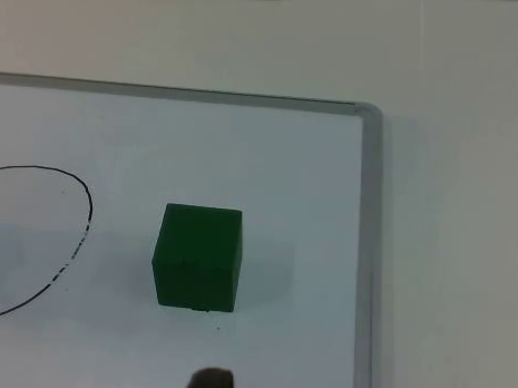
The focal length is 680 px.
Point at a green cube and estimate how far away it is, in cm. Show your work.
Pixel: (199, 256)
Edge pixels: (191, 309), (202, 207)
Apparent span = sqrt((202 - 191)**2 + (309 - 207)**2) = 103 px
Physical span ~ 6.7 cm
Distance from the camera = focal length * physical span / apparent span = 680 * 6.7 / 103 = 44.2 cm
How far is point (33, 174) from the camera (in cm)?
52.5
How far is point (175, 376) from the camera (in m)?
0.413
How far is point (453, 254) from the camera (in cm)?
48.1
